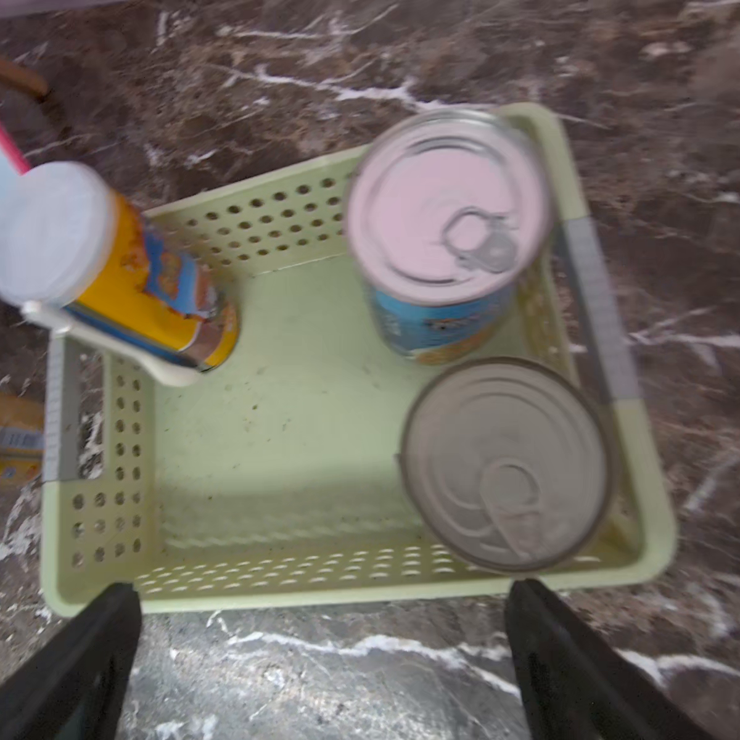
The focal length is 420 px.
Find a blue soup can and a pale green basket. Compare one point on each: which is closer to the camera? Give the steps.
Blue soup can: pixel (447, 196), depth ~ 18.1 cm
Pale green basket: pixel (245, 504), depth ~ 28.7 cm
Depths: 18.1 < 28.7
Answer: blue soup can
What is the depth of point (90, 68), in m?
0.420
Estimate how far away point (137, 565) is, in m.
0.272
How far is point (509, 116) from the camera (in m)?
0.209
